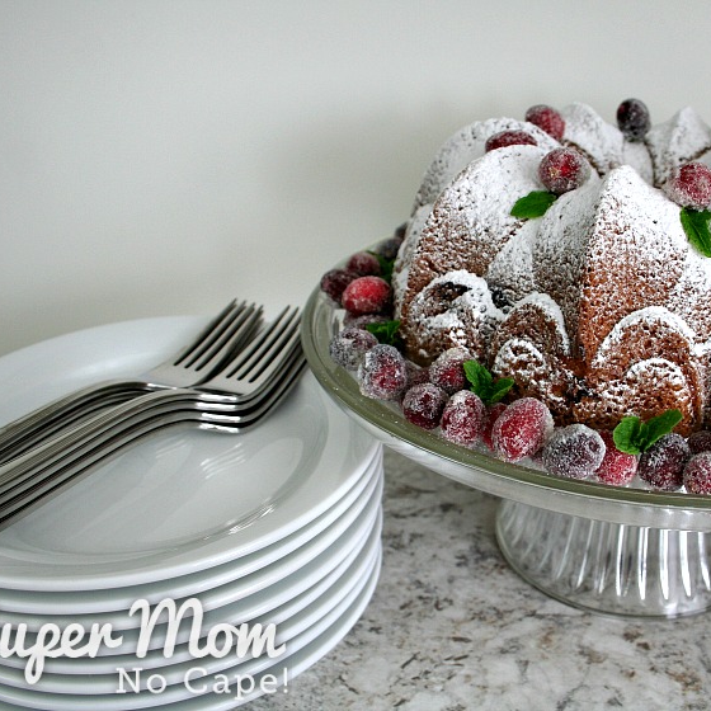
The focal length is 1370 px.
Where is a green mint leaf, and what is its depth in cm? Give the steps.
Position in the image: (644, 431)
Edges: (615, 443), (682, 415)
Size in pixels = √((682 - 615)² + (443 - 415)²) = 73 px
True size ≈ 3.0 cm
Distance from the camera = focal length · true size / size in pixels = 1370 · 3.0 / 73 = 56.3 cm
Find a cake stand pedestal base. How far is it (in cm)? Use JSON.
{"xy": [627, 563], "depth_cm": 66.1}
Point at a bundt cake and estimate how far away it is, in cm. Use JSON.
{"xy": [653, 283], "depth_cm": 57.8}
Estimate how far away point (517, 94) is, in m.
0.810
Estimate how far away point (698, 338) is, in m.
0.585
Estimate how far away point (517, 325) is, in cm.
60.2
